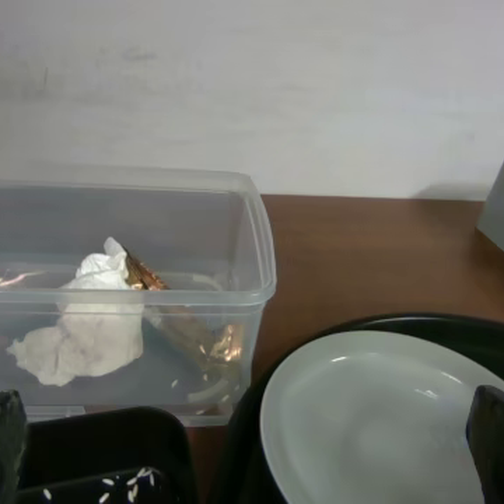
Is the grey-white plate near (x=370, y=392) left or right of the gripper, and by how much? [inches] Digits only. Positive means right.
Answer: 3.3
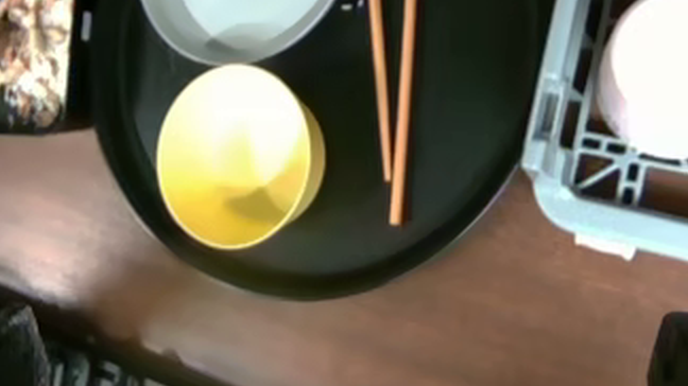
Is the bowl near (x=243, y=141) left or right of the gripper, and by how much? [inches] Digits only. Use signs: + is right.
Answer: -2.9
